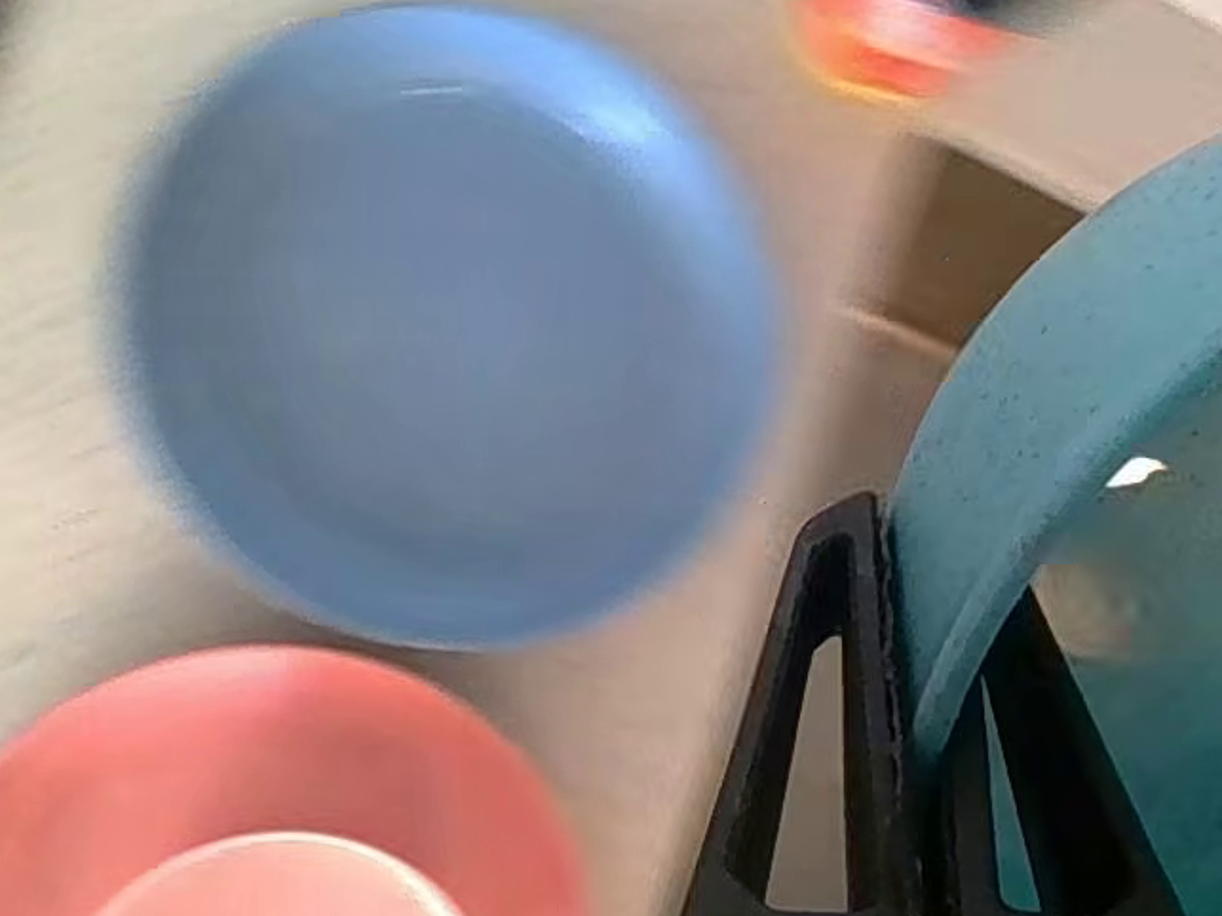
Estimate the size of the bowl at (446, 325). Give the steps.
True size ≈ 20.0 cm
Edges: (124, 325), (776, 325)
Size in pixels = 776 - 124 = 652 px
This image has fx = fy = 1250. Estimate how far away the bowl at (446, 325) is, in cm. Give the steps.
Depth = focal length · true size / size in pixels = 1250 · 20.0 / 652 = 38.3 cm
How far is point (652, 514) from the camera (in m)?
0.42
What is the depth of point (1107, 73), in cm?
49.5
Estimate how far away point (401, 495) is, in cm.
39.6
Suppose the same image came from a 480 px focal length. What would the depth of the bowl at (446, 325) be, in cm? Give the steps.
Depth = focal length · true size / size in pixels = 480 · 20.0 / 652 = 14.7 cm
